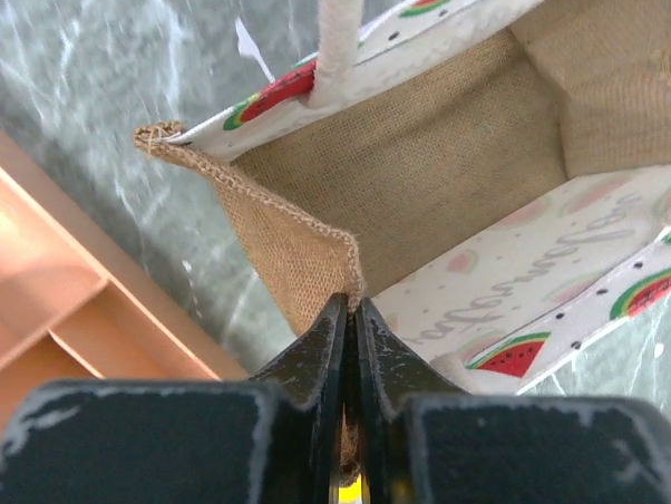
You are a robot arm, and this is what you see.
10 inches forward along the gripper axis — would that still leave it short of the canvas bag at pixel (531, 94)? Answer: Nope.
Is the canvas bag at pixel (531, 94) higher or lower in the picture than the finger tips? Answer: Higher.
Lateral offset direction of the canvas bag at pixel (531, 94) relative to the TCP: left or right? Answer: Right.
